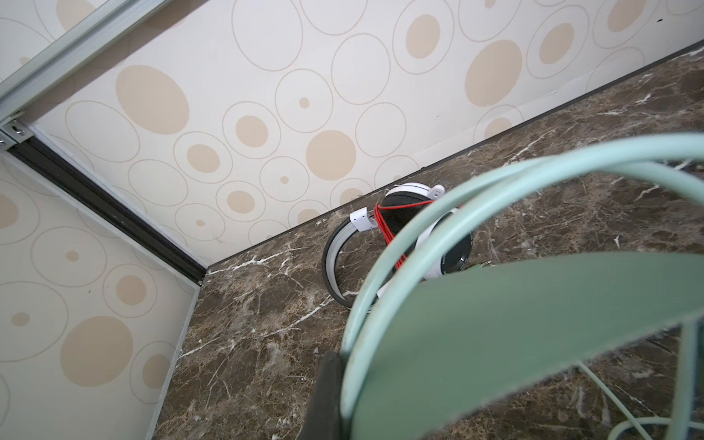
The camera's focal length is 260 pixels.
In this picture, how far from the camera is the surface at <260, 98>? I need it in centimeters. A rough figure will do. 45 cm
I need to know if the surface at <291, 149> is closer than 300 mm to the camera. No
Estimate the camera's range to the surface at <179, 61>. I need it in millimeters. 395 mm
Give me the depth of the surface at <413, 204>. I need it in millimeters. 355 mm
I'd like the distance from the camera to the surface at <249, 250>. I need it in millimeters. 601 mm
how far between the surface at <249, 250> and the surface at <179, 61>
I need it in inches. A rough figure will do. 14 in
